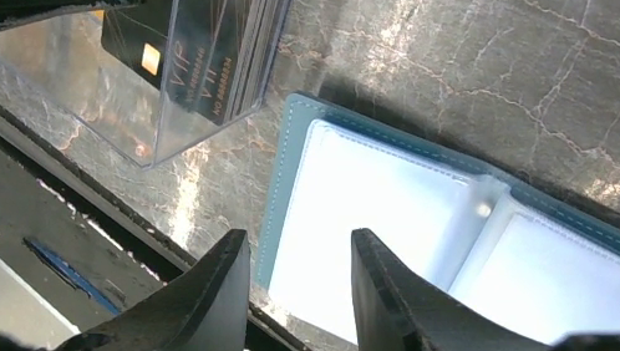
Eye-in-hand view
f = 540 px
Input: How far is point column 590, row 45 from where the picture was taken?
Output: ~15.4 cm
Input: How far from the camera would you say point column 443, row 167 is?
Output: ~18.0 cm
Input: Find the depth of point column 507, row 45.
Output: ~16.6 cm
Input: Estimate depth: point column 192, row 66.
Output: ~17.9 cm
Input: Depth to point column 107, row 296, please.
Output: ~36.4 cm
